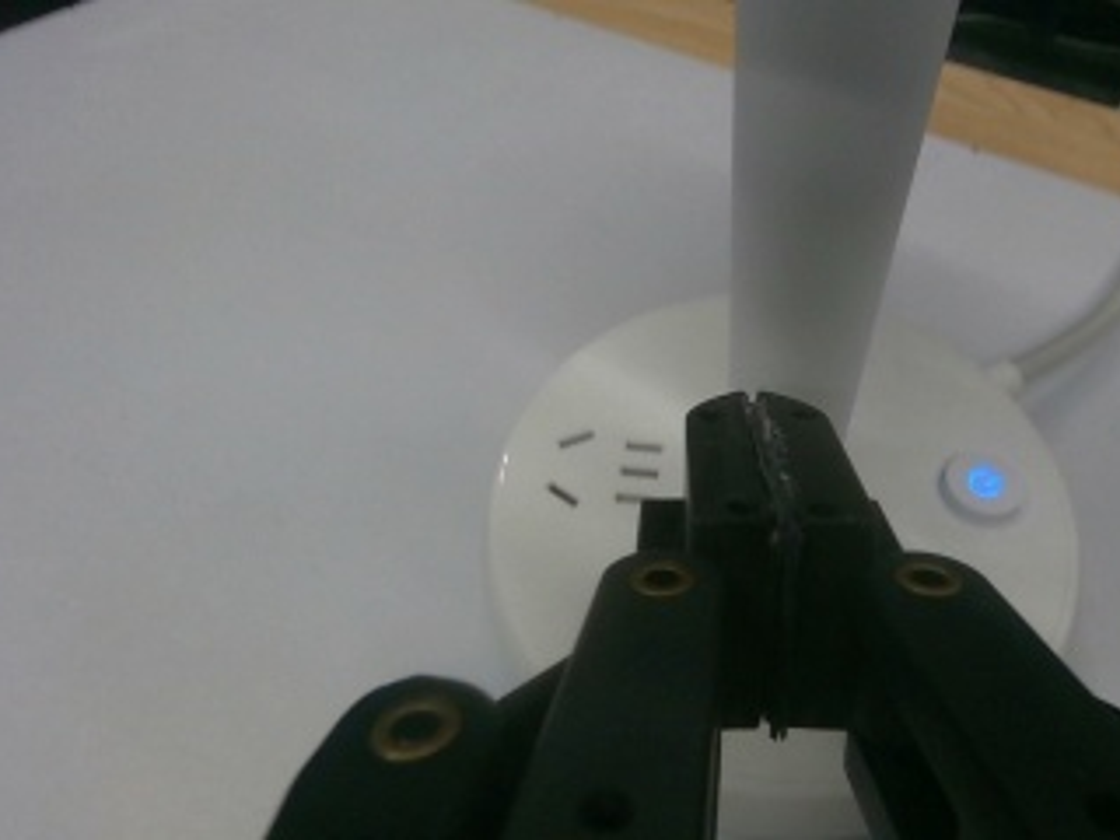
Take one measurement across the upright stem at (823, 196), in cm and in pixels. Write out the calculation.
Physical span ≈ 2.2 cm
Edge pixels: (732, 173), (901, 217)
Apparent span = √((901 − 732)² + (217 − 173)²) = 175 px
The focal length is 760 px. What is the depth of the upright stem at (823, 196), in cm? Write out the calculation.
Depth = focal length × physical span ÷ apparent span = 760 × 2.2 ÷ 175 = 9.6 cm
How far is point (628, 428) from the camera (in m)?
0.160
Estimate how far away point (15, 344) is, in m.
0.221
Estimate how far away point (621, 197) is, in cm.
26.2
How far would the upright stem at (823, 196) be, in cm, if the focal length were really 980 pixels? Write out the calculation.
Depth = focal length × physical span ÷ apparent span = 980 × 2.2 ÷ 175 = 12.3 cm
